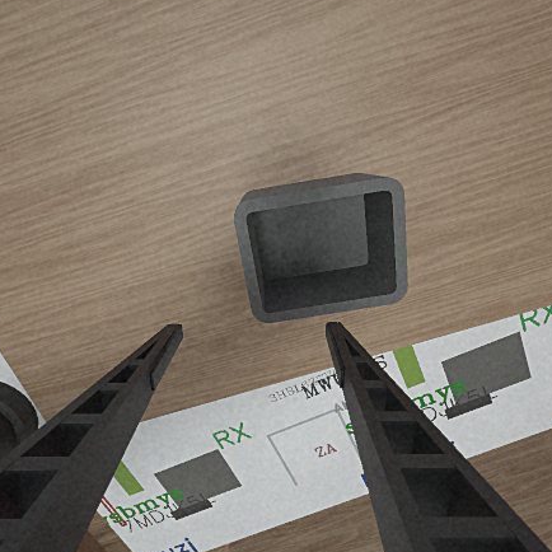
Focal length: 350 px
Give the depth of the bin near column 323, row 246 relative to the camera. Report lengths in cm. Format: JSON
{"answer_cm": 29.8}
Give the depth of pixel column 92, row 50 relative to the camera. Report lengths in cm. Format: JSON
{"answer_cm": 25.0}
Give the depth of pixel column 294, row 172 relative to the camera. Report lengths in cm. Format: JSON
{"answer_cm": 28.1}
